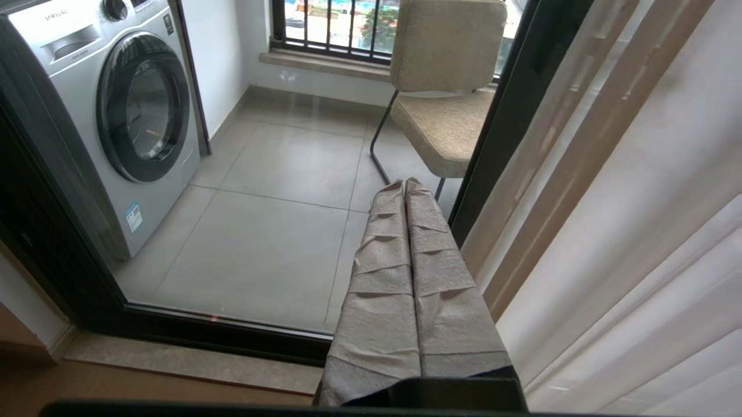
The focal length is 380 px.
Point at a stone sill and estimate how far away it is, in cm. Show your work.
Pixel: (192, 359)
Opposite edges: (191, 378), (195, 349)
Apparent span = sqrt((195 - 191)^2 + (378 - 349)^2) = 29 px
True span ≈ 8.0 cm
Distance = focal length * true span / apparent span = 380 * 8.0 / 29 = 104.8 cm
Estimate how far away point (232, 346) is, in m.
1.134
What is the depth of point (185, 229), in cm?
146.4
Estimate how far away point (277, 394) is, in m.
1.065
